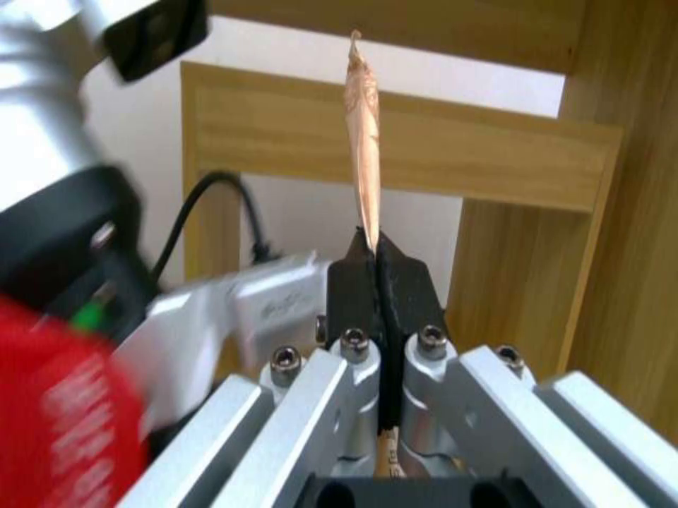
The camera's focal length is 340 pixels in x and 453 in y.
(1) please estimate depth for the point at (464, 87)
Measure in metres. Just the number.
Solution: 0.927
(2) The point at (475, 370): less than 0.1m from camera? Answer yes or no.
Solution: Yes
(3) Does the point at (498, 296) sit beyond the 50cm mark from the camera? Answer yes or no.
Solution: Yes
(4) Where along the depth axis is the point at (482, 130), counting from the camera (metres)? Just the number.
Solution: 0.443
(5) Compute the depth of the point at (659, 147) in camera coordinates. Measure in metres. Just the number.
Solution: 0.516
